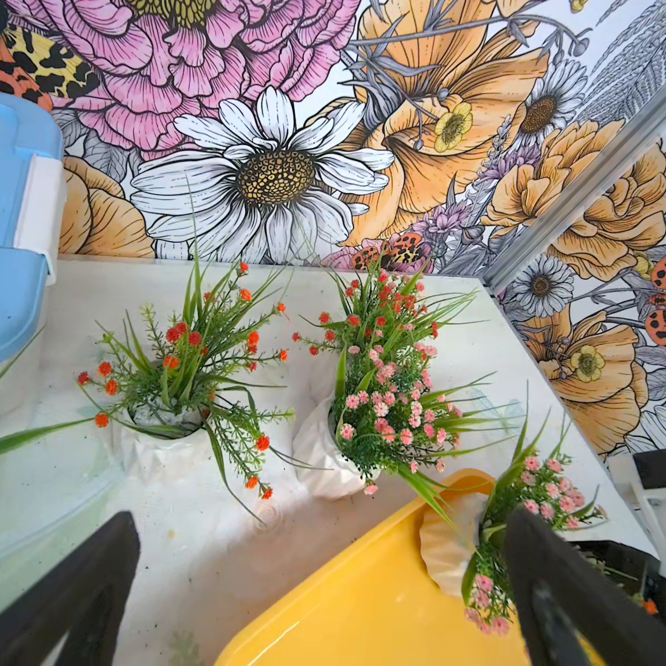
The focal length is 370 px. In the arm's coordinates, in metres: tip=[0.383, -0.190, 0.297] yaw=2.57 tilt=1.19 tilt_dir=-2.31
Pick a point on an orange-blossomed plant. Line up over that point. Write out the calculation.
Orange-blossomed plant: at (185, 369)
Going straight down, the gripper lands at: (191, 617)
Error right in the image ≈ -0.048 m
Error up in the image ≈ 0.130 m
Image right, in the arm's axes = (cos(yaw), sin(yaw)) = (cos(2.57), sin(2.57)) = (-0.841, 0.541)
Image up, in the arm's axes = (-sin(yaw), cos(yaw)) = (-0.541, -0.841)
Move = error right × image right + error up × image up = -0.048 × (-0.841, 0.541) + 0.130 × (-0.541, -0.841) = (-0.030, -0.135) m
Target = tip + move = (0.383, -0.190) + (-0.030, -0.135) = (0.353, -0.325) m
Length of the move = √((-0.030)² + (-0.135)²) = 0.138 m
Lined up before moving (within 0.02 m)? 0.138 ≥ 0.02, so no
